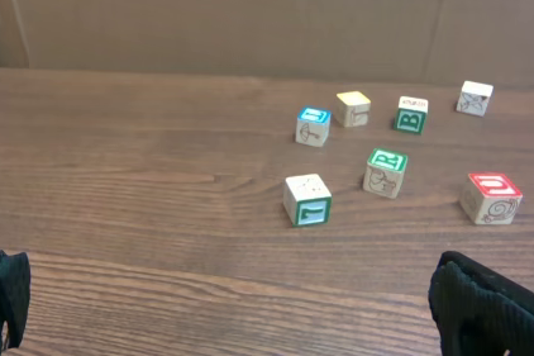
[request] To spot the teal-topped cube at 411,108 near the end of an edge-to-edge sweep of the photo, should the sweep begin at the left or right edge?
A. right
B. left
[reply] B
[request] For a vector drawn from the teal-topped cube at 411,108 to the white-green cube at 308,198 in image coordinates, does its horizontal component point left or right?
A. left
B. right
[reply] A
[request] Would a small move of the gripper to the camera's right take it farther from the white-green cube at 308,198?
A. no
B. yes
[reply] A
